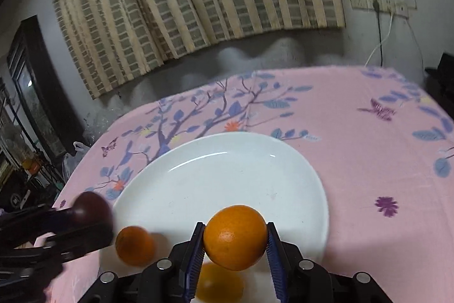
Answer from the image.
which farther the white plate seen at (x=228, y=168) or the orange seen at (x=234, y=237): white plate
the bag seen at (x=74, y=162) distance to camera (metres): 0.92
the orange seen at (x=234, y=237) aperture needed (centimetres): 4
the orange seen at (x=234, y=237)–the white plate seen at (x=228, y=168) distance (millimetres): 157
